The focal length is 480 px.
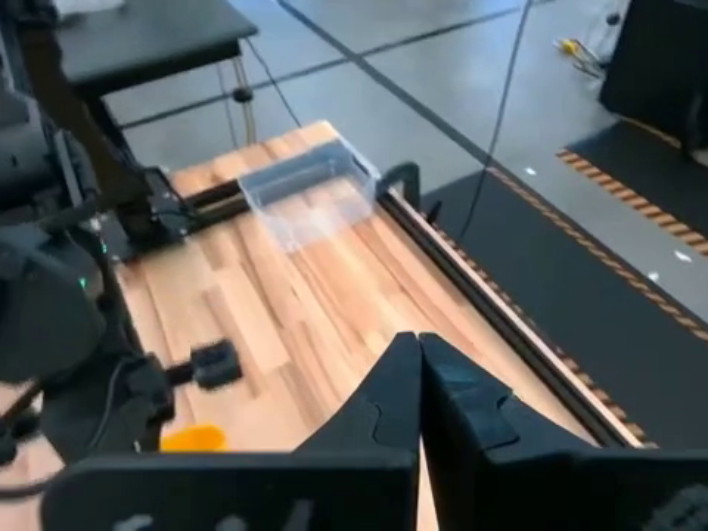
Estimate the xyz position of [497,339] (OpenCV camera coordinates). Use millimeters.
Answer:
(192, 99, 630)

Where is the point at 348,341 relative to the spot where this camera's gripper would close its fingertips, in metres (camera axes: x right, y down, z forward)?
(-0.021, 0.083, 0.537)

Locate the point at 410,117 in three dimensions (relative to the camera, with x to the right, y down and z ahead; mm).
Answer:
(327, -846, 2731)

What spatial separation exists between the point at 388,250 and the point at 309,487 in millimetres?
725

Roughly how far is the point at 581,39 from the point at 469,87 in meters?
1.04

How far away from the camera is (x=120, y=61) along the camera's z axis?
0.96m

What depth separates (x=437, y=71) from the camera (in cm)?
309.0

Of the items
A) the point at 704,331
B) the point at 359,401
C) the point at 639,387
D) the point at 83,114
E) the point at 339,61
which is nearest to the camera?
the point at 359,401

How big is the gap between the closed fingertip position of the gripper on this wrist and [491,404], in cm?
3.8

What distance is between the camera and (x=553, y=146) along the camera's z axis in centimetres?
244.4

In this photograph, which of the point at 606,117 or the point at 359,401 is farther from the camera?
the point at 606,117

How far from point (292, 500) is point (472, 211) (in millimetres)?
2186

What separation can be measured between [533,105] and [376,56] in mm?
1164

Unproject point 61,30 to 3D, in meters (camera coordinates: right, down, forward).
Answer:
(-0.643, -0.518, 1.080)

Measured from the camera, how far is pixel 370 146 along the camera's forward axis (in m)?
2.54

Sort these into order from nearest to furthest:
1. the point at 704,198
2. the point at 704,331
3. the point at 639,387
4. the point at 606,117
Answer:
the point at 639,387
the point at 704,331
the point at 704,198
the point at 606,117

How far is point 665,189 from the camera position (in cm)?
215.5

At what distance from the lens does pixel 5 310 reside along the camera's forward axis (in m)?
0.24

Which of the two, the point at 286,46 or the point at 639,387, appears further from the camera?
the point at 286,46

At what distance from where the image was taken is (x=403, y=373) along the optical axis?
0.08 meters

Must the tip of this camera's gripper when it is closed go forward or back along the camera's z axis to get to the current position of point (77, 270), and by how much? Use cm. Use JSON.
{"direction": "forward", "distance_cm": 15.0}

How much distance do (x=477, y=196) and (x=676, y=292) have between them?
899mm

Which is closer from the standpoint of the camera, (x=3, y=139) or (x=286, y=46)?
(x=3, y=139)

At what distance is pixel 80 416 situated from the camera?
288 millimetres

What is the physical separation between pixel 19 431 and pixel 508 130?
103.26 inches

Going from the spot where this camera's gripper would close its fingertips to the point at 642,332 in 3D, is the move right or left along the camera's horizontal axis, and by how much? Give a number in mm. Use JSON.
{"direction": "right", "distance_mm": 1006}

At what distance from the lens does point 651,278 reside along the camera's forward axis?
1.80 m
